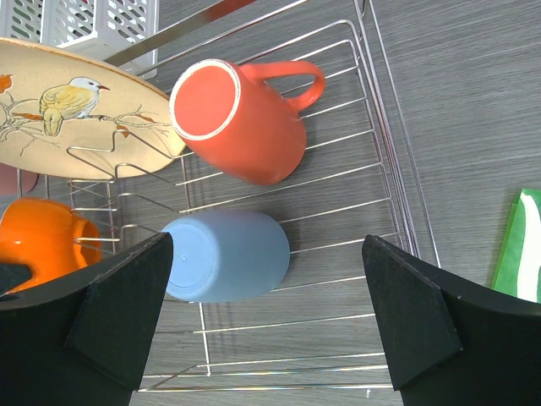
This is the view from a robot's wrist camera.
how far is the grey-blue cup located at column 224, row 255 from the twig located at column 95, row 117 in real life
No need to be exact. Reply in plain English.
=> About 0.20 meters apart.
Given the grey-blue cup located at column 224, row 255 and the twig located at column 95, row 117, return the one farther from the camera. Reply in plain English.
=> Farther: the twig
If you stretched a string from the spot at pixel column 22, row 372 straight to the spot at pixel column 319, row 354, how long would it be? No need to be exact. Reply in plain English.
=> Close to 0.27 meters.
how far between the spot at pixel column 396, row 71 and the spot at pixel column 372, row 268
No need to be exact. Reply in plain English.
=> The distance is about 0.23 meters.
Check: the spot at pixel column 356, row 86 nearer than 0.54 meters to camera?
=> yes
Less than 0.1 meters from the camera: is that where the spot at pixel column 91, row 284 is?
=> yes
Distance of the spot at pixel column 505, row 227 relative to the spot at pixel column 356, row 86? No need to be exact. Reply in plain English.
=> Somewhere around 0.17 meters.
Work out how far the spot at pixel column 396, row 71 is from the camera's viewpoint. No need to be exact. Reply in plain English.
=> 0.30 meters.
